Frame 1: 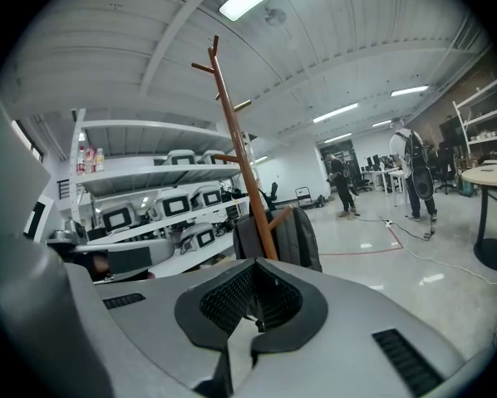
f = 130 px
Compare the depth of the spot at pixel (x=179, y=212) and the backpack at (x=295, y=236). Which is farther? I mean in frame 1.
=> the spot at pixel (x=179, y=212)
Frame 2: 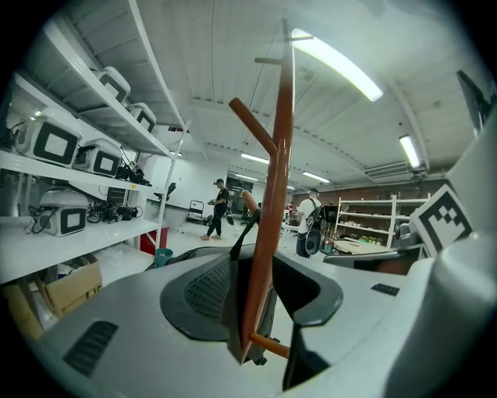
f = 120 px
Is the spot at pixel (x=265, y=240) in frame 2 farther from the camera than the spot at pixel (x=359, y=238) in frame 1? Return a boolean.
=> false
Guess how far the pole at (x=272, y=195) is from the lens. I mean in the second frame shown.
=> 148 millimeters
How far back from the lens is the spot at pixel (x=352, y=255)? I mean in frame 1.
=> 1171 millimeters
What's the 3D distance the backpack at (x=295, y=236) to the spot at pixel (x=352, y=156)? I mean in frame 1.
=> 5633 millimeters
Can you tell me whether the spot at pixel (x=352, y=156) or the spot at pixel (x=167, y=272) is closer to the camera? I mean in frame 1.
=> the spot at pixel (x=167, y=272)
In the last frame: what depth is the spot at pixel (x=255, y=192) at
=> 5327 millimeters
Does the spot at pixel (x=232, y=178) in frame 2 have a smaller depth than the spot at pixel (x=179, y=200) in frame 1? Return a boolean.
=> false
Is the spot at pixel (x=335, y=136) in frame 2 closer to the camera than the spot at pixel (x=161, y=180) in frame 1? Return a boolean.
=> false
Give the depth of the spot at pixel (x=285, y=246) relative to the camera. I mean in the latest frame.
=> 3264 millimeters
